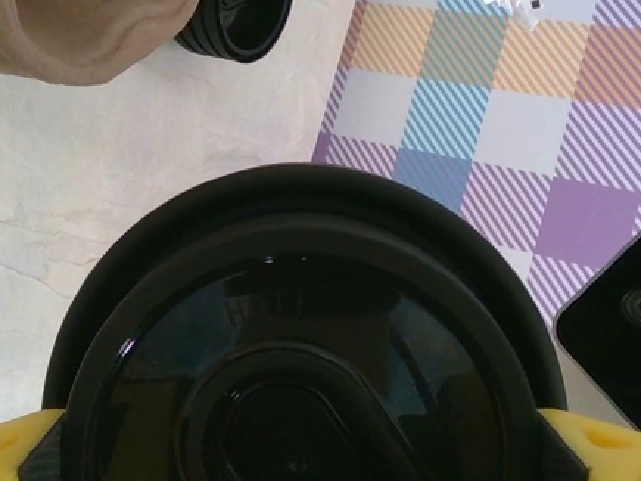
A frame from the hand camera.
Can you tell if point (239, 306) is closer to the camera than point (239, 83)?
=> Yes
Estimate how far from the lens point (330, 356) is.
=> 84 millimeters
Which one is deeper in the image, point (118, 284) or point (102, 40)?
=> Point (102, 40)
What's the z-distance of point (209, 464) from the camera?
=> 83 millimeters
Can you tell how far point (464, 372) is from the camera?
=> 85 millimeters
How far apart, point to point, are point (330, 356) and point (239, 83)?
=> 416 millimeters
